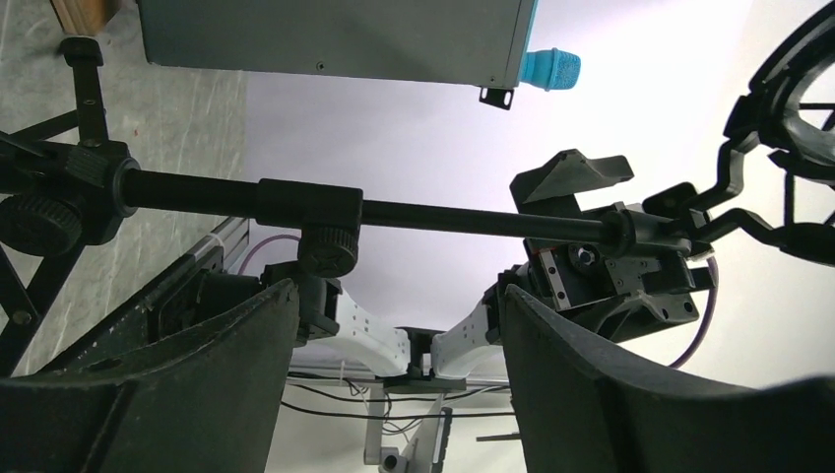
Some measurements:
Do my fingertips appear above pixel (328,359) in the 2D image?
Yes.

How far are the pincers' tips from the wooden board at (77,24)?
0.223 metres.

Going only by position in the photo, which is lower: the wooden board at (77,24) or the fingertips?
The fingertips.

